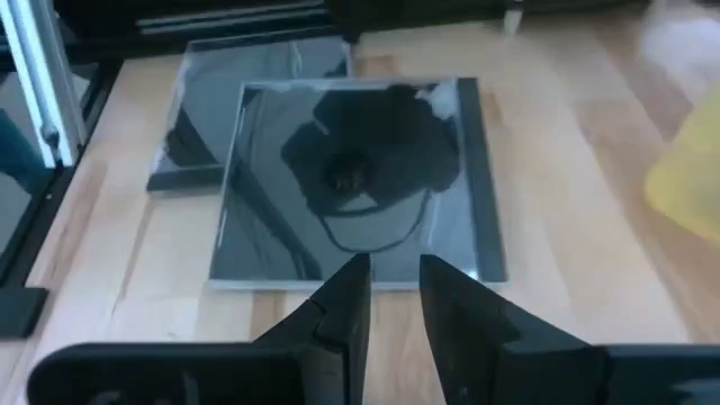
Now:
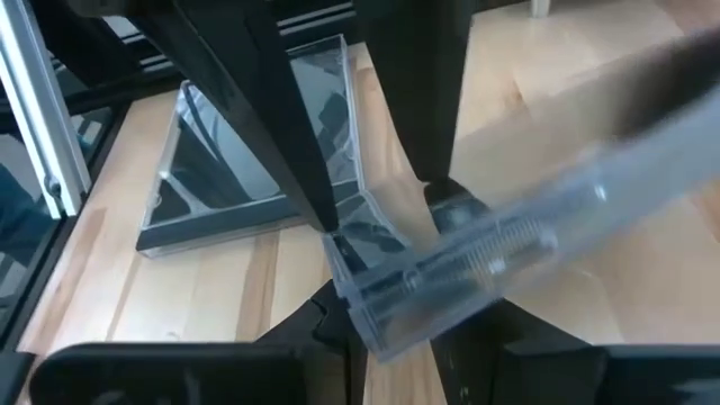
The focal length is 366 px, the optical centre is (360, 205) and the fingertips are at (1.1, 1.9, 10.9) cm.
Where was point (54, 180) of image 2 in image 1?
[51, 128]
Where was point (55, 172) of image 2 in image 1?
[54, 120]
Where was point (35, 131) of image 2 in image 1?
[35, 76]
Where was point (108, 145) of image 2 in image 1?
[101, 100]
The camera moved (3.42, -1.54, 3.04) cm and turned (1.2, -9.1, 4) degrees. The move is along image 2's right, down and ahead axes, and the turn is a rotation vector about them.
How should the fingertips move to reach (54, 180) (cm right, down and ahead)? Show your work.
In image 1: (51, 128)
Lens distortion: small
With the camera's turn undone = (51, 128) rotated by (-1.2, 9.1, -4) degrees = (137, 161)
Shift in x = 137 - 54 = 83 px
Pixels from centre = 137 - 360 = -223 px
Depth = (focal length * move right - pixels from centre * move ahead) / shift = (366 * 3.42 - (-223) * 3.04) / 83 = (1251.72 - (-677.92)) / 83 = 1929.64 / 83 = 23.2 cm
Right of the camera ≈ -19.7 cm
Down from the camera ≈ -1.6 cm
From the fingertips = (right, down, depth) - fingertips = (-19.7, -1.6, 23.2) - (1.1, 1.9, 10.9) = (-20.8, -3.5, 12.3) cm
Is that point where the fingertips would close? no
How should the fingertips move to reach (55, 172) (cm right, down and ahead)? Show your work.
In image 1: (54, 120)
Lens distortion: small
With the camera's turn undone = (54, 120) rotated by (-1.2, 9.1, -4) degrees = (139, 154)
Shift in x = 139 - 55 = 84 px
Pixels from centre = 139 - 360 = -221 px
Depth = (focal length * move right - pixels from centre * move ahead) / shift = (366 * 3.42 - (-221) * 3.04) / 84 = (1251.72 - (-671.84)) / 84 = 1923.56 / 84 = 22.9 cm
Right of the camera ≈ -19.4 cm
Down from the camera ≈ -2.1 cm
From the fingertips = (right, down, depth) - fingertips = (-19.4, -2.1, 22.9) - (1.1, 1.9, 10.9) = (-20.5, -4.0, 12.0) cm
Is that point where the fingertips would close? no
